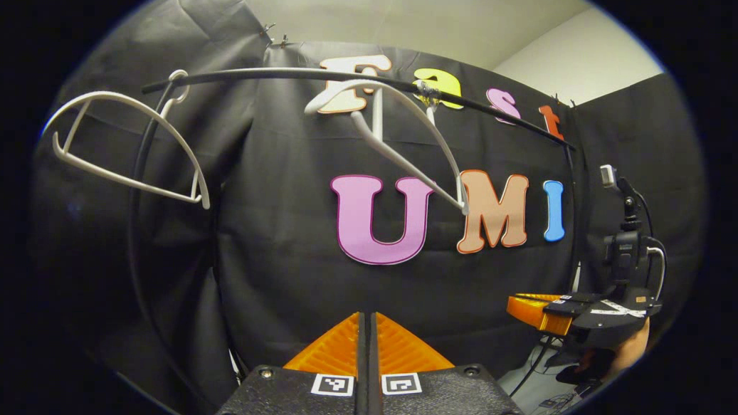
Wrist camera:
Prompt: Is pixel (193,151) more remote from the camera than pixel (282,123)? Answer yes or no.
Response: No.

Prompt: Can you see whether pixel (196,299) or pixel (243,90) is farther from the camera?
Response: Pixel (243,90), I'd say.

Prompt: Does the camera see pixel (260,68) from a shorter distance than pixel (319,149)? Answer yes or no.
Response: Yes.

